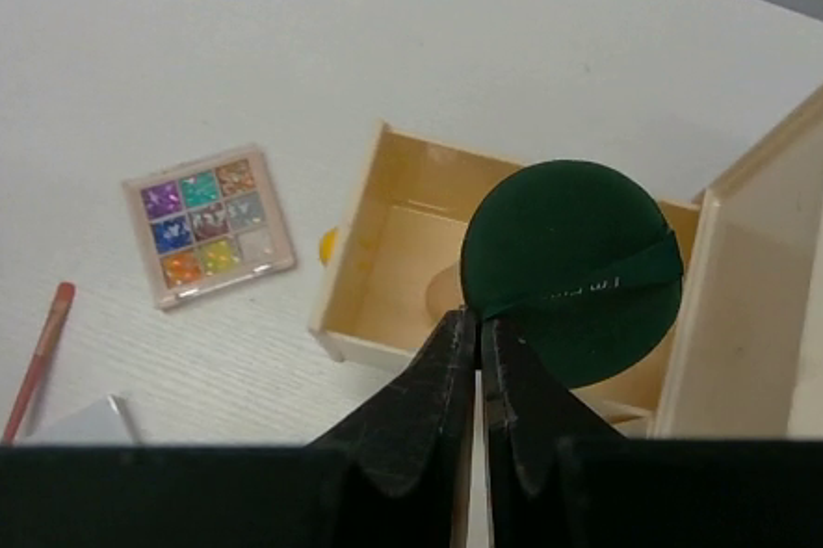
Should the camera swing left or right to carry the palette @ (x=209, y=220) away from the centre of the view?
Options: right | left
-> right
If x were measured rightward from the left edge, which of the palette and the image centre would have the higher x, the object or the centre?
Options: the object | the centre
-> the centre
